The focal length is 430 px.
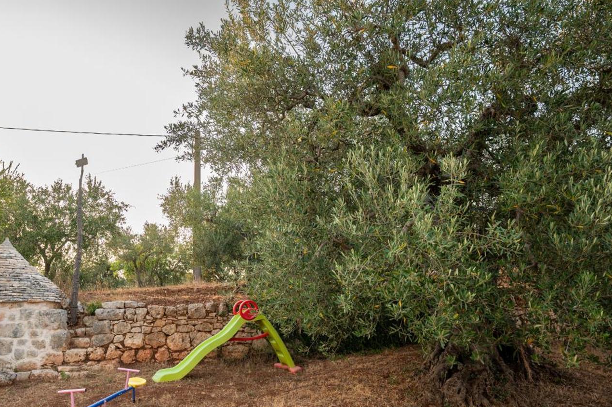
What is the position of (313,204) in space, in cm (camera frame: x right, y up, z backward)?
(6, -3, -589)

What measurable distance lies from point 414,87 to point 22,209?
18716 mm

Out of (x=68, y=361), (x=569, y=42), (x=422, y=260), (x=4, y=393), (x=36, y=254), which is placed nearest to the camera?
(x=422, y=260)

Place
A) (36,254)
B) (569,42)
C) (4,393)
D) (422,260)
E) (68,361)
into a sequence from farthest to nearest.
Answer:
(36,254)
(68,361)
(4,393)
(569,42)
(422,260)

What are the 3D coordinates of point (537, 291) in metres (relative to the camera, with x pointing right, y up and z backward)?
(2.27, -0.90, -4.70)

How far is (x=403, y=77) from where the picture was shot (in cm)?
645

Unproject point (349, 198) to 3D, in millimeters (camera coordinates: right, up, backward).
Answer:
(538, 59, -5963)

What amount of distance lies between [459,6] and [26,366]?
10.7 m

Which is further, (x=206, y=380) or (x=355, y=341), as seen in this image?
(x=355, y=341)

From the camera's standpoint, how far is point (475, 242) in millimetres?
4300

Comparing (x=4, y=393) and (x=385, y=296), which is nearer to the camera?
(x=385, y=296)

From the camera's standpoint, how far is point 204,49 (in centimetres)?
1320

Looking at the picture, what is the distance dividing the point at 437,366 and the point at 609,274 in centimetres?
347

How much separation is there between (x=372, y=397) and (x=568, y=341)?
10.5 ft

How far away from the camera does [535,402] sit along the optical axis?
6.68 metres

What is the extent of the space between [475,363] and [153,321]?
22.5ft

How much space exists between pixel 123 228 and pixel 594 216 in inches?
822

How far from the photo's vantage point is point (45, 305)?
353 inches

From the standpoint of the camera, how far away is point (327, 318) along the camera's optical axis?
5.77m

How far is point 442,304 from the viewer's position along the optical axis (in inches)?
164

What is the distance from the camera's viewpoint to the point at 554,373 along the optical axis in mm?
8164

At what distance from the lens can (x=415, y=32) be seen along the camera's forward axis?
6588mm
